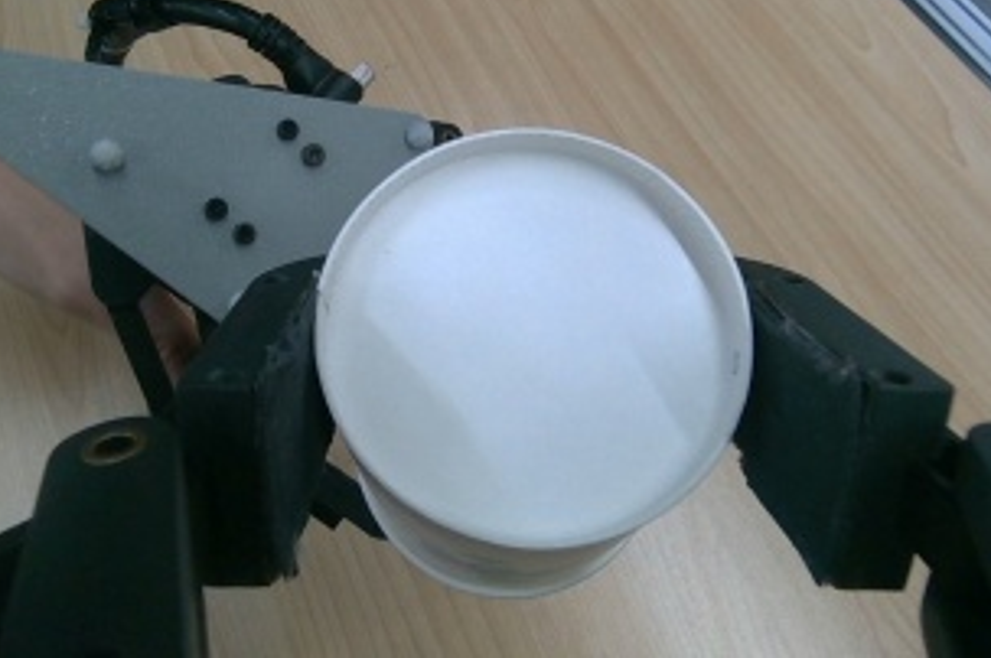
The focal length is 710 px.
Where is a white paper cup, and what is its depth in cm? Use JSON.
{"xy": [532, 327], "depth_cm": 8.3}
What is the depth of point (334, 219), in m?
0.15
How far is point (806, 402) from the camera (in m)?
0.07
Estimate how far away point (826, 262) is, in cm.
34.9
